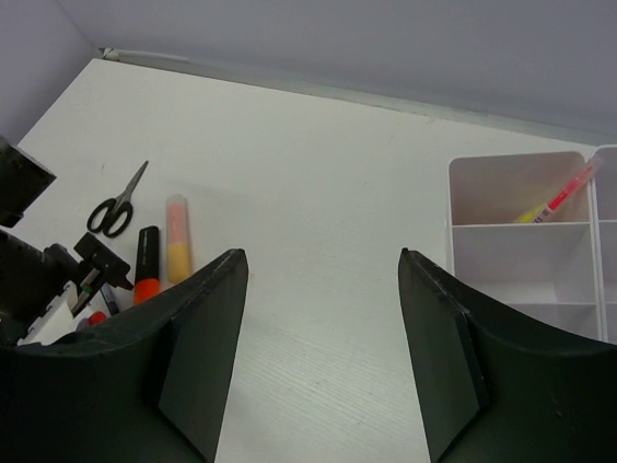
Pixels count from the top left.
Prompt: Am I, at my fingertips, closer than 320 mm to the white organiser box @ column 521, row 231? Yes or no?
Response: Yes

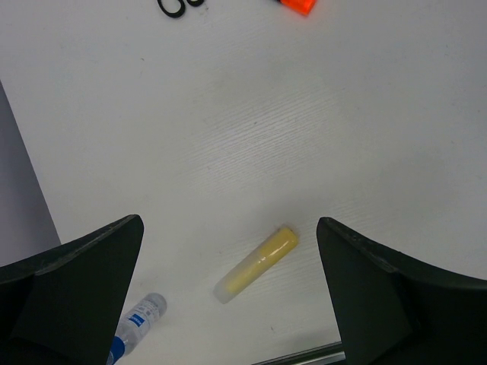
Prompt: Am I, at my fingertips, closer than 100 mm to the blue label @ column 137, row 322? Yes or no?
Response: No

